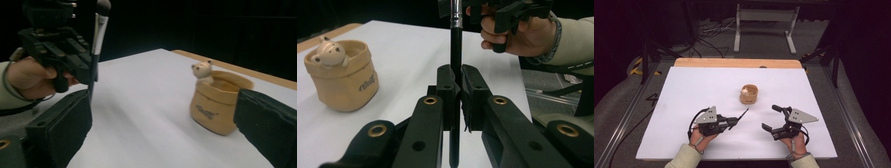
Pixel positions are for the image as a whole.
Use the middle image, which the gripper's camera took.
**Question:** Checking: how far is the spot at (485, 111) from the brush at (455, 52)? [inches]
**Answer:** roughly 1.5 in

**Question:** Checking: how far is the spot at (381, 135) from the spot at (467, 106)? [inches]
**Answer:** roughly 1.9 in

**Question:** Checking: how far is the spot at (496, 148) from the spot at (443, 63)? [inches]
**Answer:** roughly 11.1 in

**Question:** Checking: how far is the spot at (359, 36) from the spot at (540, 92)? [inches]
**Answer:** roughly 45.9 in

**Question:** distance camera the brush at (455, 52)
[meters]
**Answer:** roughly 0.091 m

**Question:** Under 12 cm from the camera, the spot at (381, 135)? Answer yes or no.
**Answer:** yes

